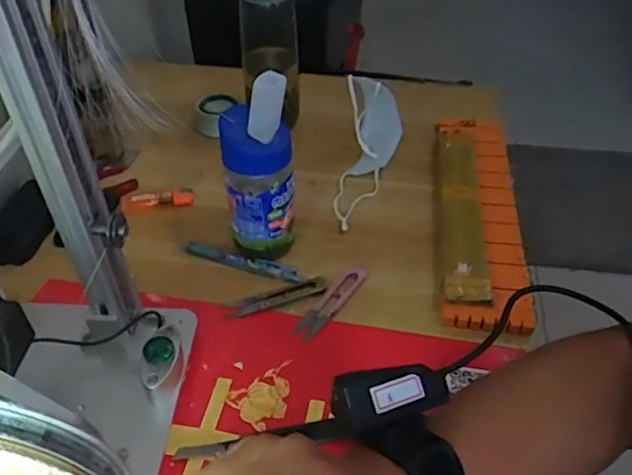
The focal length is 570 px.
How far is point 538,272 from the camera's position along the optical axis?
148.2 centimetres

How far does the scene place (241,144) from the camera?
0.502 metres

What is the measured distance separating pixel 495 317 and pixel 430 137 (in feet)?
0.980

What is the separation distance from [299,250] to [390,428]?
0.282m

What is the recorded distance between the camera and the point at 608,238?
154.2 centimetres

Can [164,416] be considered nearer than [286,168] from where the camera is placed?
Yes

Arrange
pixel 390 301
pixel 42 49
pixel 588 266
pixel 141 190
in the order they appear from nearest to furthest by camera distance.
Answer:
pixel 42 49 < pixel 390 301 < pixel 141 190 < pixel 588 266

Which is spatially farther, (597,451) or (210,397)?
(210,397)

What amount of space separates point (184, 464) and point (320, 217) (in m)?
0.307

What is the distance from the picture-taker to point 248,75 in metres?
0.752

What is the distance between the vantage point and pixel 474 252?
1.931ft

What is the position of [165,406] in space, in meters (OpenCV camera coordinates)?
(-0.121, 0.135, 0.454)

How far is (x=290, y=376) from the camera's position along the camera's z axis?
1.591ft

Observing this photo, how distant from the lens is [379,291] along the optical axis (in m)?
0.553

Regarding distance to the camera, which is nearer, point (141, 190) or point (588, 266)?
point (141, 190)

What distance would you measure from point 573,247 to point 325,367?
1238 mm

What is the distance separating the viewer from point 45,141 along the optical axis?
0.347 meters

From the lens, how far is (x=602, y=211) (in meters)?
1.580

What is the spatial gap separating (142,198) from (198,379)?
26.0cm

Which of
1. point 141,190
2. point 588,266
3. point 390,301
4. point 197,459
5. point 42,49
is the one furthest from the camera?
point 588,266

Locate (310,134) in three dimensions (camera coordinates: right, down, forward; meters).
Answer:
(-0.007, -0.135, 0.748)

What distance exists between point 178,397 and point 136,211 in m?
0.254

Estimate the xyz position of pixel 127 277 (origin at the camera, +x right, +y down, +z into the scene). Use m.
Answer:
(-0.154, 0.033, 0.466)
